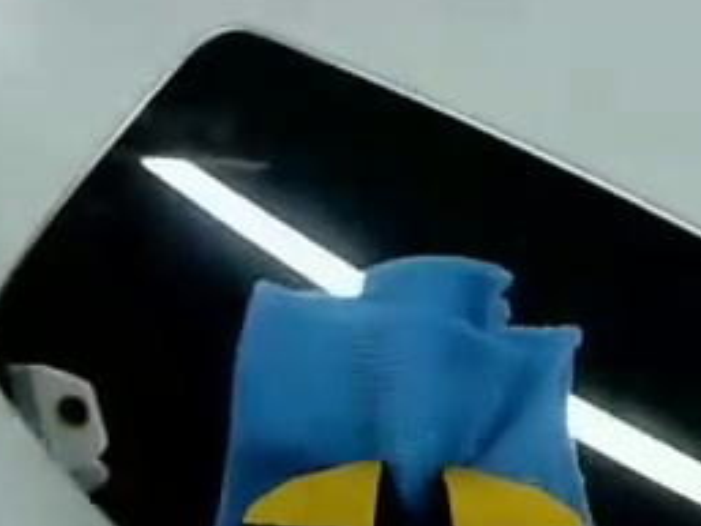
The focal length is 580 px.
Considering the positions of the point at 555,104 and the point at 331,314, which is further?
the point at 555,104

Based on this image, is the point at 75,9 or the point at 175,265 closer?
the point at 175,265

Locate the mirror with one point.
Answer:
(298, 132)

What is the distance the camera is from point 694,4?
17.3 cm

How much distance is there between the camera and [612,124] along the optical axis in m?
0.163

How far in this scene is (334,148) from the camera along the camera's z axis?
0.570 ft

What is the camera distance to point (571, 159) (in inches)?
6.37

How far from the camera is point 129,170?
18.9cm

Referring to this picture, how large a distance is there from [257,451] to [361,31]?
148 mm

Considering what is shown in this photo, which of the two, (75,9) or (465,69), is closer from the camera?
(465,69)

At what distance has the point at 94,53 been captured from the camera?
0.746 ft

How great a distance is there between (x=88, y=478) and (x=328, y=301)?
0.096m

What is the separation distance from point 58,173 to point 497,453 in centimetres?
18.7

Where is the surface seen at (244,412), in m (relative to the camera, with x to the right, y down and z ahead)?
(-0.025, 0.036, 0.132)

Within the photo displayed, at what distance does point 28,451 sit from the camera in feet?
0.539

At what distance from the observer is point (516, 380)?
113 mm

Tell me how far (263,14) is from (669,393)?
0.195 metres

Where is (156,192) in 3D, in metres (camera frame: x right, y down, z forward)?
(-0.064, -0.023, 0.183)

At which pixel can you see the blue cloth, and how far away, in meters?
[394,377], 0.114 meters
